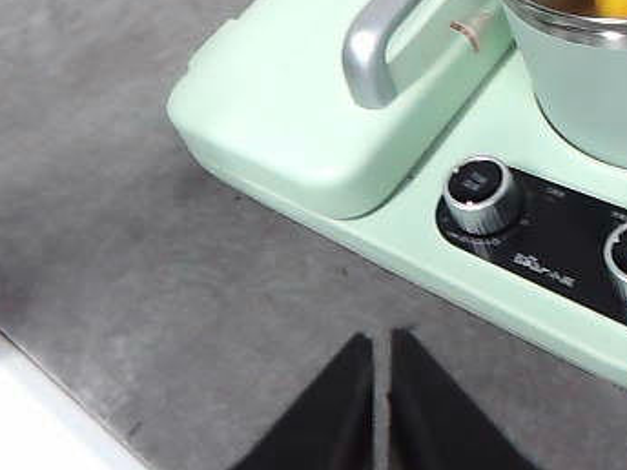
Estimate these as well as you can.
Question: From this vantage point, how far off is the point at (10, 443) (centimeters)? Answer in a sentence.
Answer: As far as I can tell, the point at (10, 443) is 50.5 cm from the camera.

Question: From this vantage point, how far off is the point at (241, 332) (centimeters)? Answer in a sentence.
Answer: As far as I can tell, the point at (241, 332) is 48.0 cm from the camera.

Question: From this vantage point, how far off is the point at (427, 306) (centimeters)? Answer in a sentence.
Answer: As far as I can tell, the point at (427, 306) is 43.7 cm from the camera.

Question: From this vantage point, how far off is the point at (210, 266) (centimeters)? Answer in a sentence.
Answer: As far as I can tell, the point at (210, 266) is 52.1 cm from the camera.

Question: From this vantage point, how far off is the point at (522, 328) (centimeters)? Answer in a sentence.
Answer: As far as I can tell, the point at (522, 328) is 35.4 cm from the camera.

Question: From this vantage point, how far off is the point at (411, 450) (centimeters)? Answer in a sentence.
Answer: As far as I can tell, the point at (411, 450) is 9.8 cm from the camera.

